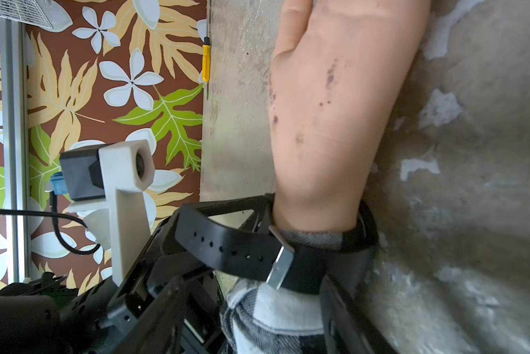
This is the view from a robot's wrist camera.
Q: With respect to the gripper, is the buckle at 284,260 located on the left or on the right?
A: From what I can see, right.
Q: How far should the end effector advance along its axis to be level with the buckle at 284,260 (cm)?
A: Roughly 0.8 cm.
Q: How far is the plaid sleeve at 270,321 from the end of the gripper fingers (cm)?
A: About 2.1 cm from the plaid sleeve at 270,321.
